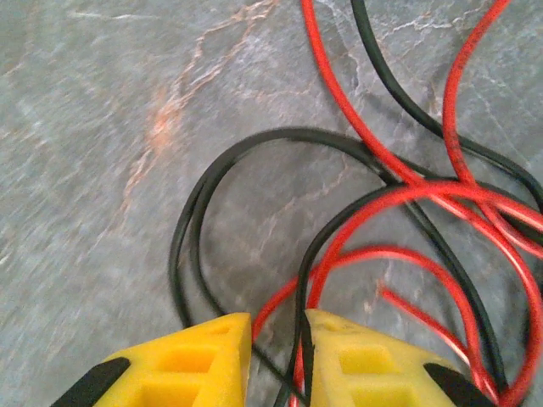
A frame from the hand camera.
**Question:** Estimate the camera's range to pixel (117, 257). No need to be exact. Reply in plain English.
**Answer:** 4 inches.

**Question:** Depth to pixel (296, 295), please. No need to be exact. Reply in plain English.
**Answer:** 4 inches.

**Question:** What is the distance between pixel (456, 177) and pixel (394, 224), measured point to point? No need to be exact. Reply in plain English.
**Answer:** Around 1 inch.

